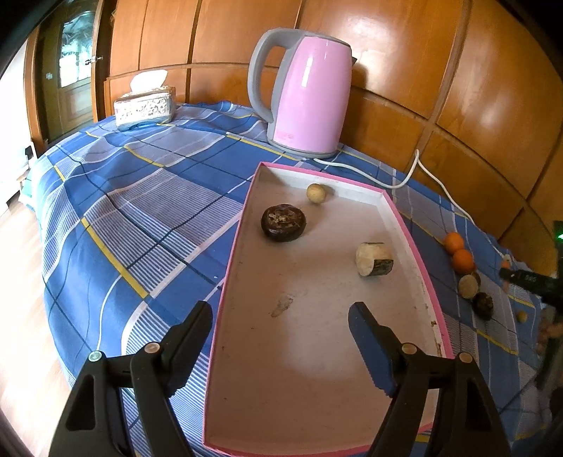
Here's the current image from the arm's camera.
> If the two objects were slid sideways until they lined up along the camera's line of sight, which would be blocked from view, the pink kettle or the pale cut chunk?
the pink kettle
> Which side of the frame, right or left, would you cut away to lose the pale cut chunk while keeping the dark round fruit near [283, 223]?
right
